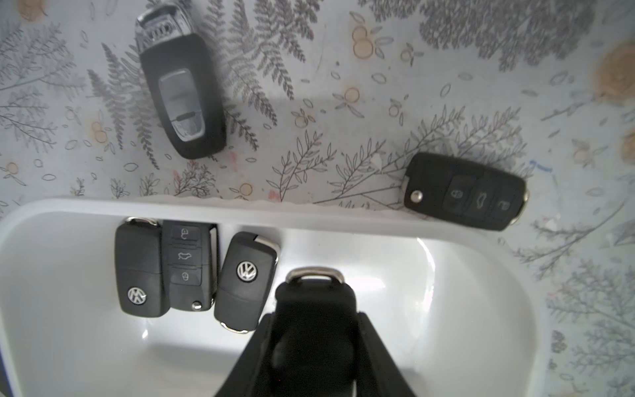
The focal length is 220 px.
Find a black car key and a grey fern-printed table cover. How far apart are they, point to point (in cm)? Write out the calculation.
Black car key: pixel (457, 191), depth ≈ 12.4 cm
Grey fern-printed table cover: pixel (356, 84), depth ≈ 13.3 cm
Difference across the image ≈ 8.1 cm
Depth difference = 13.3 − 12.4 = 0.9 cm
Straight-line distance = √(difference across the image² + depth difference²) = √(8.1² + 0.9²) = 8.1 cm
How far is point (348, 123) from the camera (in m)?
0.138
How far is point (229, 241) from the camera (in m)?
0.155
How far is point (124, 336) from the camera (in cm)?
16.9
